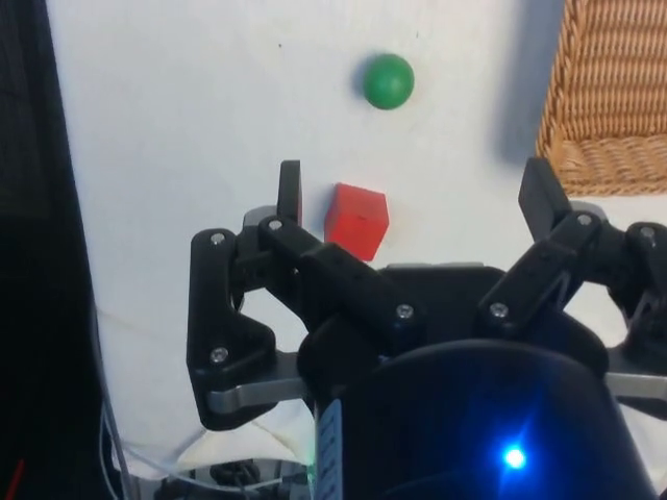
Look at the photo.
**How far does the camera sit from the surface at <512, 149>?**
0.597 m, roughly.

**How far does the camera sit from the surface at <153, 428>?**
0.843 m, roughly.

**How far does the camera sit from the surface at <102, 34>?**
0.521 m, roughly.

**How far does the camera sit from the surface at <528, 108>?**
0.572 m, roughly.

